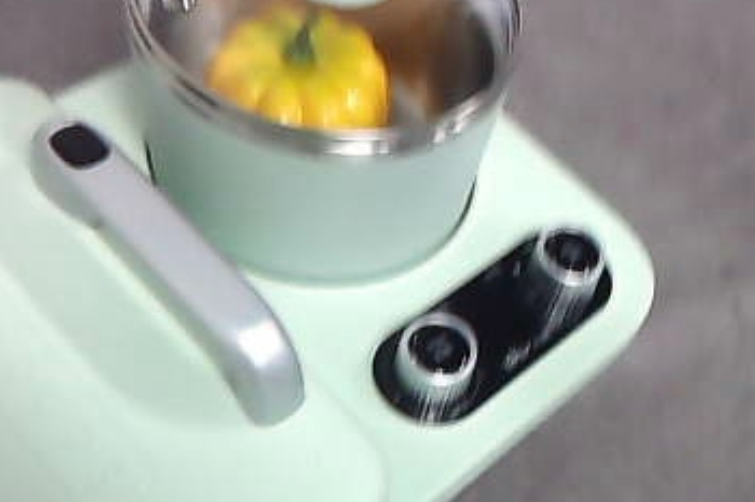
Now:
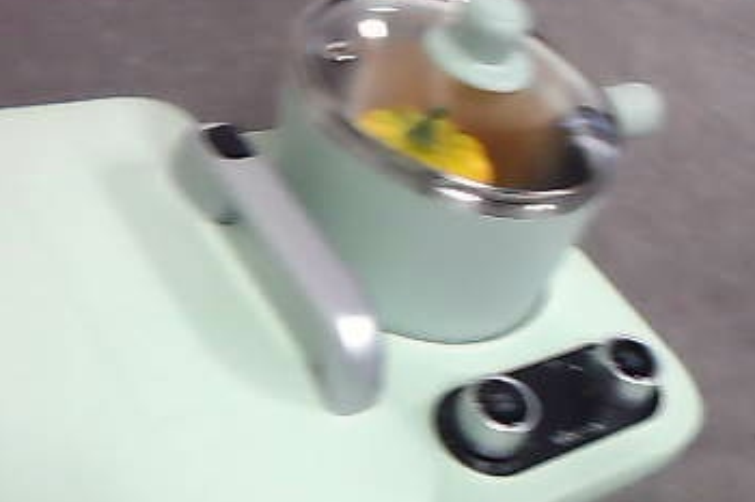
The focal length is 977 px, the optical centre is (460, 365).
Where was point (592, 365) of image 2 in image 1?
[532, 266]
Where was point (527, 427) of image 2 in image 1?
[469, 368]
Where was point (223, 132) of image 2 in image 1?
[74, 133]
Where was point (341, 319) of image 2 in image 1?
[244, 335]
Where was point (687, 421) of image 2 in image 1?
[640, 302]
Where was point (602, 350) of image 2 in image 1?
[542, 248]
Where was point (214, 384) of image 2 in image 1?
[132, 427]
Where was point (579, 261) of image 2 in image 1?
[508, 134]
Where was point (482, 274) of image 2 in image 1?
[392, 214]
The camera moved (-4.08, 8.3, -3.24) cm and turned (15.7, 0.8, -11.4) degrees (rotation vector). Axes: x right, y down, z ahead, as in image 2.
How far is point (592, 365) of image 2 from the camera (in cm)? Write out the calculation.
Same point in image 1: (532, 266)
Lens distortion: small
With the camera's turn undone = (532, 266) rotated by (-15.7, -0.8, 11.4) degrees = (511, 549)
Disparity in y = 549 - 365 = 184 px
Pixels from centre = 549 - 365 = 184 px
Depth = (focal length * move down - pixels from centre * move ahead) / disparity = (977 * 8.3 - 184 * (-3.24)) / 184 = (8109.1 - (-596.16)) / 184 = 8705.26 / 184 = 47.3 cm
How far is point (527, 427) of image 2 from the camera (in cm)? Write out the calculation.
Same point in image 1: (469, 368)
Lens distortion: small
With the camera's turn undone = (469, 368) rotated by (-15.7, -0.8, 11.4) degrees = (427, 641)
Disparity in y = 641 - 427 = 214 px
Pixels from centre = 641 - 365 = 276 px
Depth = (focal length * move down - pixels from centre * move ahead) / disparity = (977 * 8.3 - 276 * (-3.24)) / 214 = (8109.1 - (-894.24)) / 214 = 9003.34 / 214 = 42.1 cm
